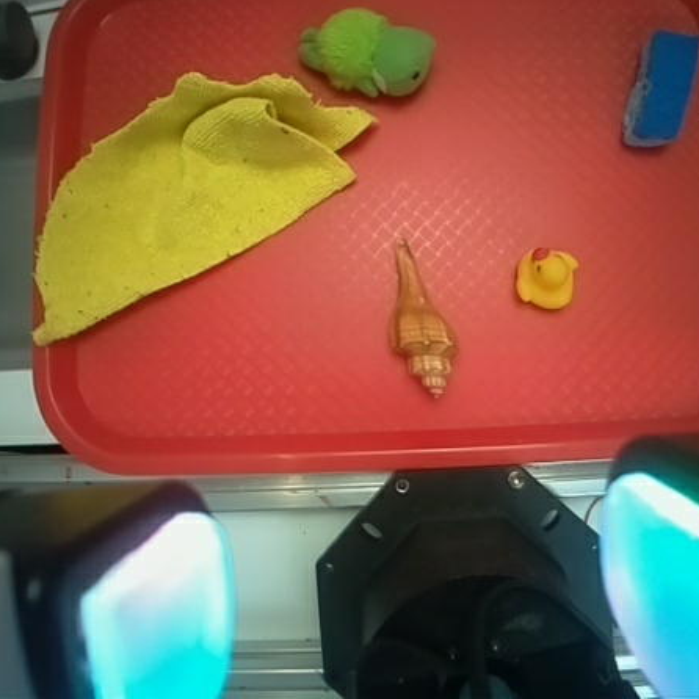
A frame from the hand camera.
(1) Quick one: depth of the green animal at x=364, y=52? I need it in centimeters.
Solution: Around 26.9 centimeters
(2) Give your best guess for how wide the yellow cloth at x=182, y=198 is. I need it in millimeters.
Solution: Around 86 millimeters
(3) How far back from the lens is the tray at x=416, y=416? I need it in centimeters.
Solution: Around 28.2 centimeters
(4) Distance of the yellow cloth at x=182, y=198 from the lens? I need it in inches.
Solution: Around 11.0 inches
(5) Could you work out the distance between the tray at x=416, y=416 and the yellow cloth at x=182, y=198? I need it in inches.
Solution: Around 6.9 inches
